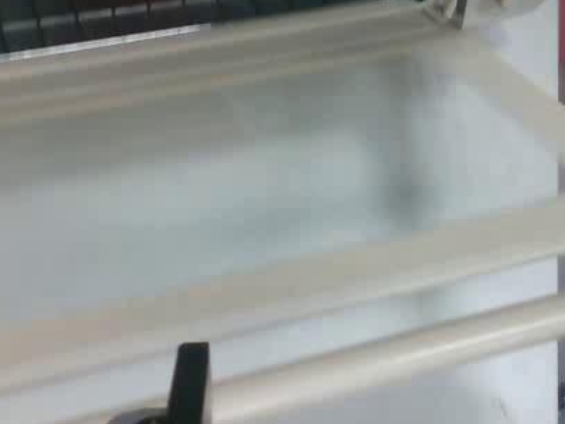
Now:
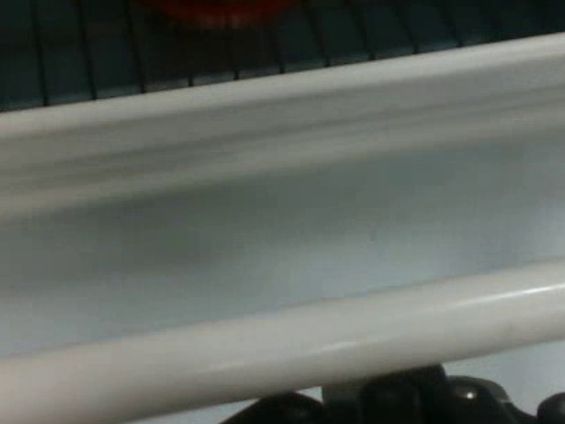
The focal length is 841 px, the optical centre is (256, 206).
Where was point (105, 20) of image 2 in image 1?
out of view
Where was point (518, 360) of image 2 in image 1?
[362, 208]
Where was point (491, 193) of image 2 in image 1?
[344, 92]
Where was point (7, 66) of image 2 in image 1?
out of view
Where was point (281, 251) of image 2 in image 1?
[189, 139]
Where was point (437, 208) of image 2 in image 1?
[304, 104]
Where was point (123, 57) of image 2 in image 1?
out of view
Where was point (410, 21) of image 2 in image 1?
out of view
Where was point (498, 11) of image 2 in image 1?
out of view
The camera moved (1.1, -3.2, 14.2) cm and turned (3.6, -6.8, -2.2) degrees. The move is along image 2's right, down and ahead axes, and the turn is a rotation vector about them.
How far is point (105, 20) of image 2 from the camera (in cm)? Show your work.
Match in image 1: out of view, so can't triangulate
Depth by eye ≈ 44.8 cm
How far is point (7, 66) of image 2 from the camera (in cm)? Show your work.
Match in image 1: out of view, so can't triangulate
Depth by eye ≈ 43.1 cm
